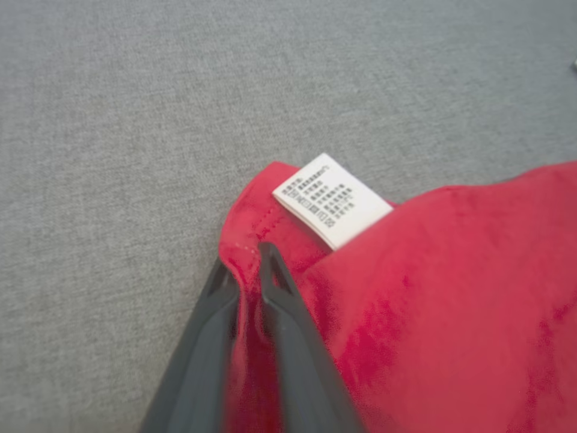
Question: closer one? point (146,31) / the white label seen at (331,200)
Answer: The white label seen at (331,200) is nearer the lens.

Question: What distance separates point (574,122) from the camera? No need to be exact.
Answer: 16 centimetres.

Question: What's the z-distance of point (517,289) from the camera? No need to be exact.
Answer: Looks like 11 centimetres.

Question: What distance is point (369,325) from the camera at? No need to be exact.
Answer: 9 centimetres, roughly.

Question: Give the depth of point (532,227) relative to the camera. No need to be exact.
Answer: Maybe 12 centimetres.

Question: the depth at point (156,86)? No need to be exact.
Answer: That's 12 centimetres.

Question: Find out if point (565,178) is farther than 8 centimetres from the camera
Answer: yes

